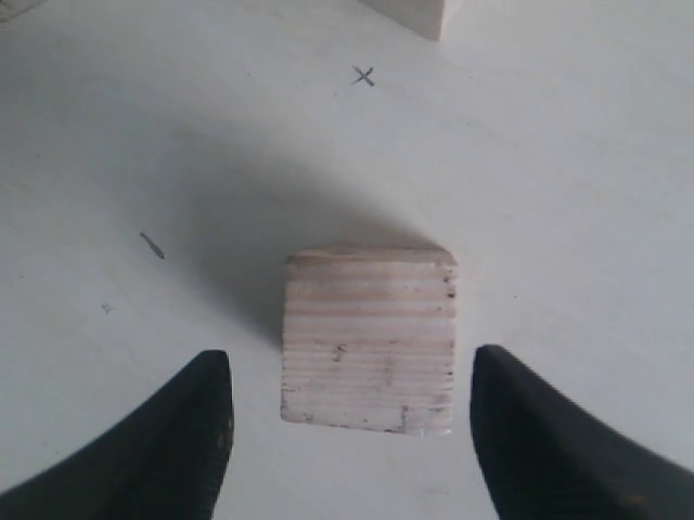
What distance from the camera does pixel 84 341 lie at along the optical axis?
0.733 ft

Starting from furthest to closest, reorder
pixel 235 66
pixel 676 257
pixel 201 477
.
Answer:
pixel 235 66
pixel 676 257
pixel 201 477

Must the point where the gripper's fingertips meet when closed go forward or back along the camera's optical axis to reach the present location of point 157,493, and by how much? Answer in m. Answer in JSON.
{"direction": "back", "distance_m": 0.043}

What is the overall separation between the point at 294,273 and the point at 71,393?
0.132m

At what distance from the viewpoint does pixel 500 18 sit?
195 mm

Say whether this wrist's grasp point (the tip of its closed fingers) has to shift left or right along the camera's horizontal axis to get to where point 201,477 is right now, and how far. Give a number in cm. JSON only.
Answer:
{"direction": "left", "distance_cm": 2.8}

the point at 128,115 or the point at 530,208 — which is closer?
the point at 530,208

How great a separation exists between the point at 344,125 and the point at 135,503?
0.520ft

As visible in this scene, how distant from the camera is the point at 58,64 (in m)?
0.222

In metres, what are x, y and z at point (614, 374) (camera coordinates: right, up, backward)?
(0.095, -0.048, -0.192)

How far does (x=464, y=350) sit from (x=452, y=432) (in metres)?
0.031

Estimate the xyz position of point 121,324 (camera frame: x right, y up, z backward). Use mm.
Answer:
(-92, -35, -221)

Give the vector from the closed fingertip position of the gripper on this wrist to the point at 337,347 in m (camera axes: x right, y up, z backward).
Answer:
(-0.004, 0.002, -0.036)

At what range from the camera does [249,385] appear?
0.699 feet

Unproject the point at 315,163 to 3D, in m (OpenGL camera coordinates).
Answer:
(-0.012, 0.030, -0.207)

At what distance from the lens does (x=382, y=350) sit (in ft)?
0.507

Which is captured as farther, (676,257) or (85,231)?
(85,231)

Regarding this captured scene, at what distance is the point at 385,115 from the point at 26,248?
159 mm

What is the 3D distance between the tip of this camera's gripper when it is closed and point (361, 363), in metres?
0.036

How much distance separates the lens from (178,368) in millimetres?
218

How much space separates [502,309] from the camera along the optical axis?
0.648 feet

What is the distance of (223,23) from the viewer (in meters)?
0.211

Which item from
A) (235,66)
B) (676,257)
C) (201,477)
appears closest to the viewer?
(201,477)

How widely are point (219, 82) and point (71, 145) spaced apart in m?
0.068

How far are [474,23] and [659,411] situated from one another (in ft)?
0.504

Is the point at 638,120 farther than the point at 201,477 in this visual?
Yes

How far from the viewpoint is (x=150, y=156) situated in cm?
21.7
